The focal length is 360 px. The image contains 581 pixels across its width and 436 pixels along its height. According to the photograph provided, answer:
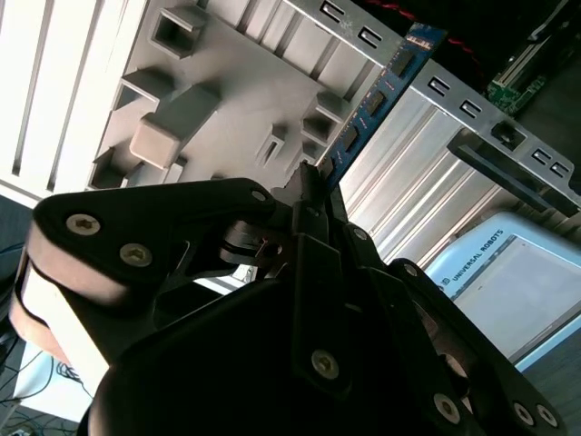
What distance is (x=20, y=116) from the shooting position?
0.376 m

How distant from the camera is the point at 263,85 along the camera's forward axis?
34.6 cm

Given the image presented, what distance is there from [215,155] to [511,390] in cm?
34.1

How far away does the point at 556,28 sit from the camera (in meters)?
0.299

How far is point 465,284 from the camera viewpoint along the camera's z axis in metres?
0.430

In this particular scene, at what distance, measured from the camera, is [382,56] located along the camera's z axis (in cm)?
17.8

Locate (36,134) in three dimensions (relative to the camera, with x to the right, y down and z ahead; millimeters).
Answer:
(-274, -87, 386)

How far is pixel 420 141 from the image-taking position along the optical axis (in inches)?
14.68

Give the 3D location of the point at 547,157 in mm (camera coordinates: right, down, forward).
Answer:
(146, -32, 200)

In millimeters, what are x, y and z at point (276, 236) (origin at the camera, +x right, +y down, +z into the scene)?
(-4, 7, 114)

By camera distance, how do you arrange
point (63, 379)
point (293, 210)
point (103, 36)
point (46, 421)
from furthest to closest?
point (46, 421) > point (63, 379) > point (103, 36) > point (293, 210)

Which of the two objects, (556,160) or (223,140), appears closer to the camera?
(556,160)

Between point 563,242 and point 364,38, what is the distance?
0.372 metres

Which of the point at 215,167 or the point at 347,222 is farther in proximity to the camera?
the point at 215,167

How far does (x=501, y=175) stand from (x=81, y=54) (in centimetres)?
37.9

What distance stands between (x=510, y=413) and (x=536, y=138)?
16.7 cm

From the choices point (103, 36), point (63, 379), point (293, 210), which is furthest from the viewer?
point (63, 379)

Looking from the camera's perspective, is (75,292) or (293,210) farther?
(293,210)

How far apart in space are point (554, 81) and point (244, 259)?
13.93 inches

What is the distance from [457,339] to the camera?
10.2cm

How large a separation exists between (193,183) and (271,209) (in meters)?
0.026

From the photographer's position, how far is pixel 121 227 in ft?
0.263

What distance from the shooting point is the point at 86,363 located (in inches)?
2.76
